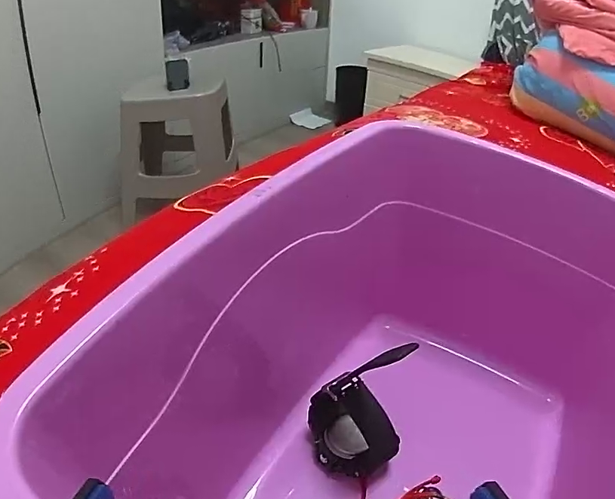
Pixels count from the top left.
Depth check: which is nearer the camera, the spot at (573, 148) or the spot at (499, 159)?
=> It's the spot at (499, 159).
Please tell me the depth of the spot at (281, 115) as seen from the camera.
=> Approximately 222 centimeters.
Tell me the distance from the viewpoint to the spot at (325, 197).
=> Maybe 29 centimeters.
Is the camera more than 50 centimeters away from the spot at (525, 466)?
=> No
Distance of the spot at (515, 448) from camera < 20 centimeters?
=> No
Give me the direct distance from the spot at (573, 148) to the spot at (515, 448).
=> I'd say 90 centimeters.
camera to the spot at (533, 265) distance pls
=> The depth is 33 centimeters.
